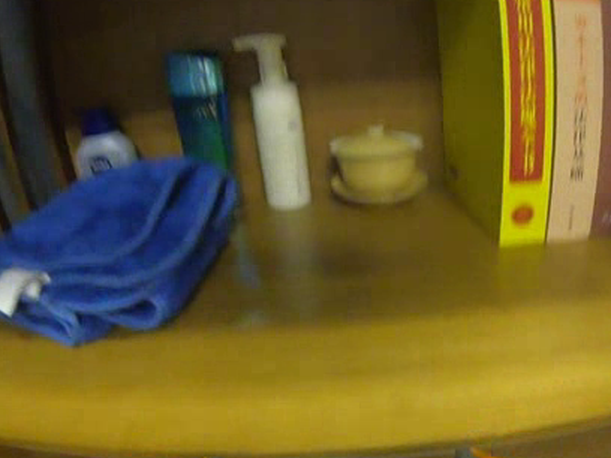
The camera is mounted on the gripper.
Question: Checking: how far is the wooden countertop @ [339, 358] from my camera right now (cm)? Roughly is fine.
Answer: 24

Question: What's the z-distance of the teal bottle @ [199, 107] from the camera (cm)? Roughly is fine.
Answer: 42

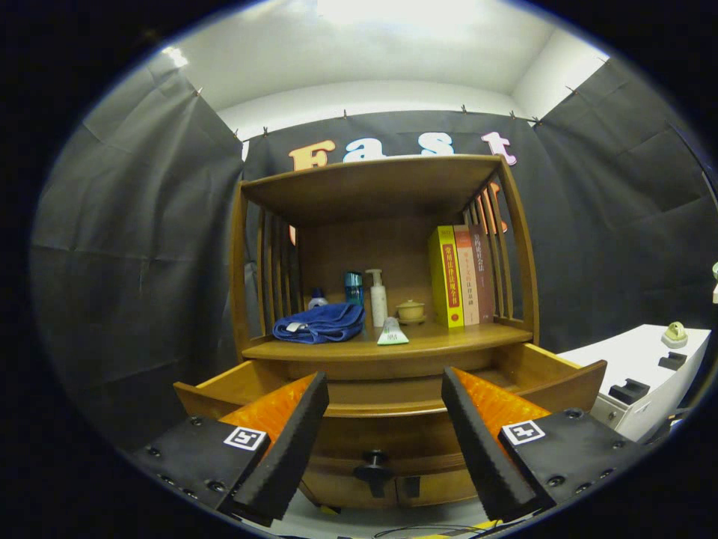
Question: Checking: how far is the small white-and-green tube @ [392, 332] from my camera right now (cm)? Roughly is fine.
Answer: 46

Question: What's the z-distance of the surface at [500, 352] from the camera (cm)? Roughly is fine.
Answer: 39

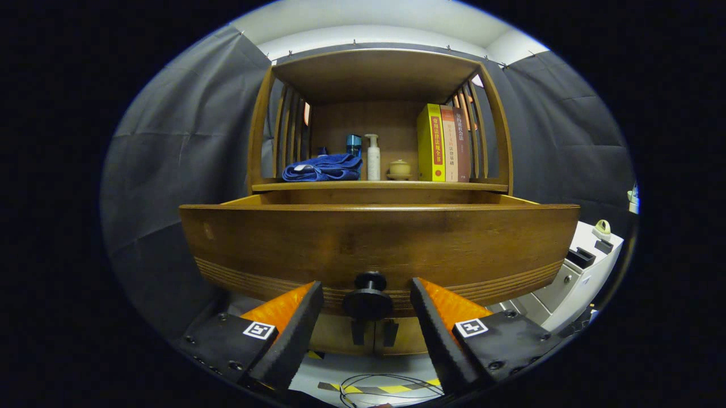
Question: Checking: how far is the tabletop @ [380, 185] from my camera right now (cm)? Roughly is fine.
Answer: 31

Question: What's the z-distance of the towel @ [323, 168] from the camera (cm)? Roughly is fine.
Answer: 40

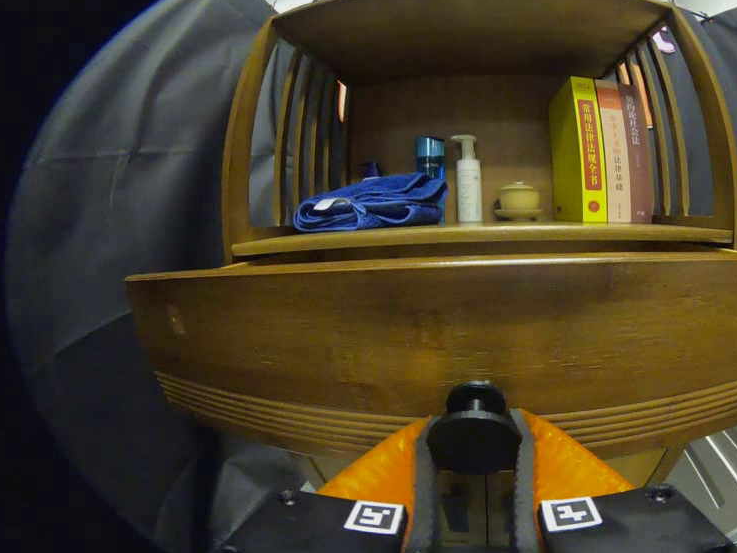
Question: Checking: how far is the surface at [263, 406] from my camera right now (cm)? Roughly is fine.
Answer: 17

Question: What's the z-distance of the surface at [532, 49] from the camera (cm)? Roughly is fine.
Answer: 39

